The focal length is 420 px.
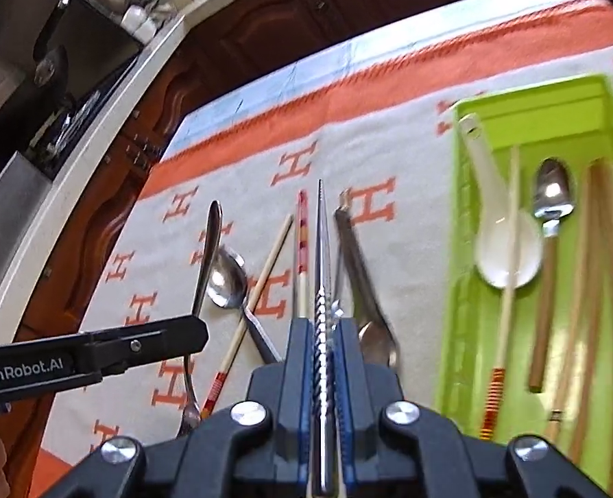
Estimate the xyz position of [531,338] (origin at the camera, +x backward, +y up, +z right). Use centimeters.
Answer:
(-20.2, -5.1, 12.1)

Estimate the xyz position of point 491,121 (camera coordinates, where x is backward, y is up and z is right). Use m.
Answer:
(-0.270, 0.090, 0.132)

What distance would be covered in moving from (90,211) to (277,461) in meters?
0.673

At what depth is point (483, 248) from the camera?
0.239m

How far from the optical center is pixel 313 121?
0.449 m

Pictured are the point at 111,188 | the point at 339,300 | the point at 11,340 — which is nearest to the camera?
the point at 339,300

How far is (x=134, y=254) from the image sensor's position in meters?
0.507

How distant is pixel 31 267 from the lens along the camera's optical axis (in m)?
0.509

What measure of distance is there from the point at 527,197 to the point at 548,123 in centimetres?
6.0

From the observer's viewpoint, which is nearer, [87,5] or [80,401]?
[80,401]

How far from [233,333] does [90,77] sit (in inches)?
41.15

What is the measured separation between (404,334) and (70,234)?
1.836 ft

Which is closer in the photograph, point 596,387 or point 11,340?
point 596,387

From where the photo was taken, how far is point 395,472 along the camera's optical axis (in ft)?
0.230

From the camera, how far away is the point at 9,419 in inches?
17.38

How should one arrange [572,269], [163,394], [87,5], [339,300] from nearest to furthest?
[572,269]
[339,300]
[163,394]
[87,5]

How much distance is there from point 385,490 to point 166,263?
0.417 meters

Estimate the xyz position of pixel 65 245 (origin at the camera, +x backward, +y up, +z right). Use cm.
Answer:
(-58.3, 0.0, -37.9)

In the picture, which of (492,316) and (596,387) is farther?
(492,316)

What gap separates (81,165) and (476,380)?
0.651 m

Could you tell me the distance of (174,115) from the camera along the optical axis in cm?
86.0

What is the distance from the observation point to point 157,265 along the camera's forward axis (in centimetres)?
45.8

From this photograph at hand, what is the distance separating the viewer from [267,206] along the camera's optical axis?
0.403m
